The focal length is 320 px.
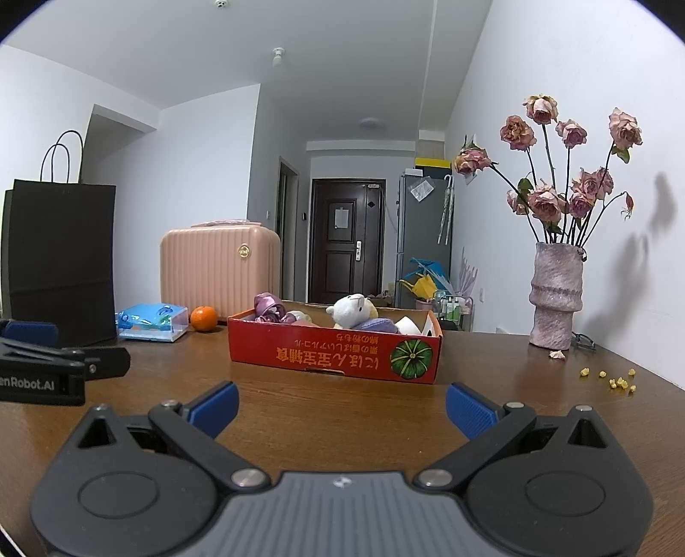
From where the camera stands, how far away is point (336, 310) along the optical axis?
1.693 ft

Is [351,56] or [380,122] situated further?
[380,122]

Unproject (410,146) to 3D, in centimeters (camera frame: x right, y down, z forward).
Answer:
(99.2, -241.9, 422.3)

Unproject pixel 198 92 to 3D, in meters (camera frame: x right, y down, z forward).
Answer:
(-1.571, -2.342, 2.583)

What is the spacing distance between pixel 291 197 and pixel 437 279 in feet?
8.276

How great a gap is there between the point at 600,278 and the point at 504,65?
1.367 meters

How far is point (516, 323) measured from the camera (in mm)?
1329

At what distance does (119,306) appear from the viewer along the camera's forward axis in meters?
3.243

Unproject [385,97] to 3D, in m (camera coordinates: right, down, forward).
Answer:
(0.455, -2.314, 2.915)

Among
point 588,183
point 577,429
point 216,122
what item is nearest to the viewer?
point 577,429

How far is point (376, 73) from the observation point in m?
2.404

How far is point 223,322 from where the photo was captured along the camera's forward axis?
0.738 meters

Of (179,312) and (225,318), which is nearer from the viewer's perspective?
(179,312)

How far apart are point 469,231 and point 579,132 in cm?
202.1

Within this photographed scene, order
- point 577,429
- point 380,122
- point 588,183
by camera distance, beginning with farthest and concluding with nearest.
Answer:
1. point 380,122
2. point 588,183
3. point 577,429

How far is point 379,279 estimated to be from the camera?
501.0cm

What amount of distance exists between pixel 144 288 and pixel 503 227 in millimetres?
3538

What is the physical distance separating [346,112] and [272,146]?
1022mm

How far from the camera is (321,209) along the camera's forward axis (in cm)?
493.8

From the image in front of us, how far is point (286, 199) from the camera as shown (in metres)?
4.155

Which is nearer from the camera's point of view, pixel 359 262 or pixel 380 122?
pixel 380 122

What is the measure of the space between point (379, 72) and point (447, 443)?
10.373 feet

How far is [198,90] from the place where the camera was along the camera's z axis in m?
2.554
